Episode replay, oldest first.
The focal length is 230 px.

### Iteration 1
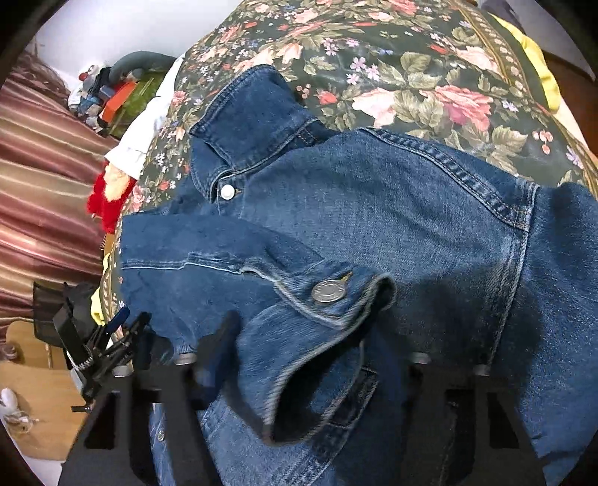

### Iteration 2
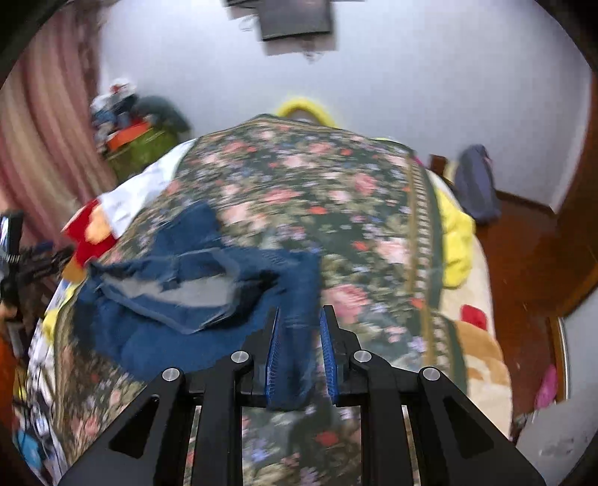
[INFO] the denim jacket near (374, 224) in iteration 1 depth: 13.6 cm.
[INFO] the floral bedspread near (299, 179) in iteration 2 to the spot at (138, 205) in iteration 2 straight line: 51.4 cm.
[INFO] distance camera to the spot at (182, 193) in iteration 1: 28.2 cm.
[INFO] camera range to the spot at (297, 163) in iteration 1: 16.0 cm.
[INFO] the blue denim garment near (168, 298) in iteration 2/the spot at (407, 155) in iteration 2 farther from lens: The spot at (407, 155) in iteration 2.
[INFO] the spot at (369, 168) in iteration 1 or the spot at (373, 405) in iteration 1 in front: The spot at (373, 405) in iteration 1.
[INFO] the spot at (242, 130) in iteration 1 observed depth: 18.4 cm.
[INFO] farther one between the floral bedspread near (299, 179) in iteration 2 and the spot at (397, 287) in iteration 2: The floral bedspread near (299, 179) in iteration 2.
